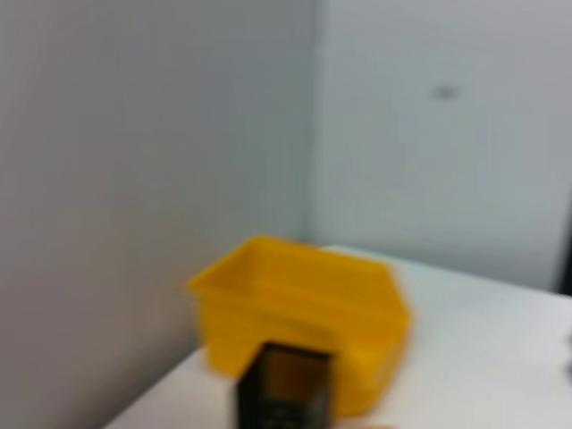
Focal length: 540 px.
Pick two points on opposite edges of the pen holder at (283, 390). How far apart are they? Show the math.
Actual size ~ 8.1 cm
Edge pixels: (236, 386), (330, 386)
Apparent size = 330 - 236 = 94 px
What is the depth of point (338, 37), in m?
0.829
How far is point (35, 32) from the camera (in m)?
0.448
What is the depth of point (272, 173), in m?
0.812
